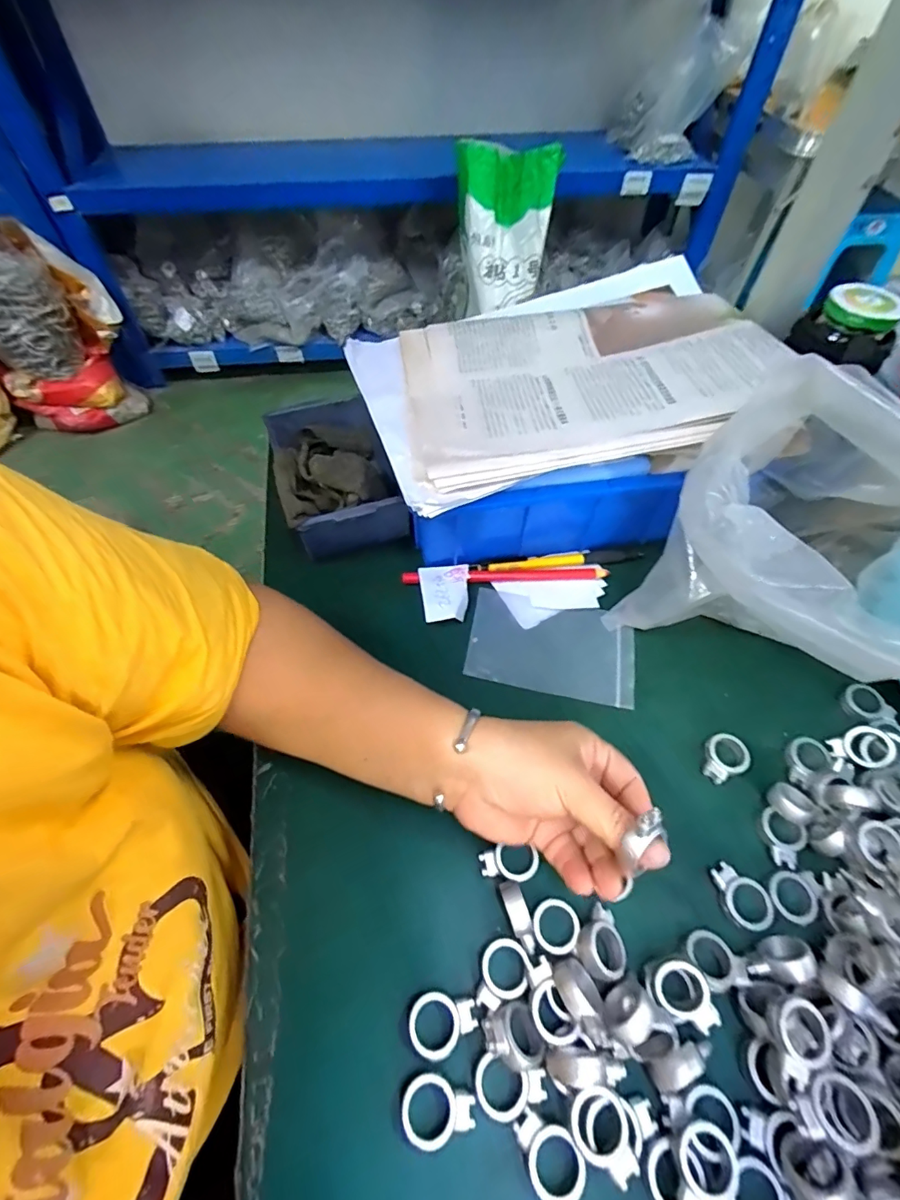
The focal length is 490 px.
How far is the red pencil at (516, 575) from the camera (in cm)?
41.0
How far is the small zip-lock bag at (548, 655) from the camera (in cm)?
37.8
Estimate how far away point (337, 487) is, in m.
0.406
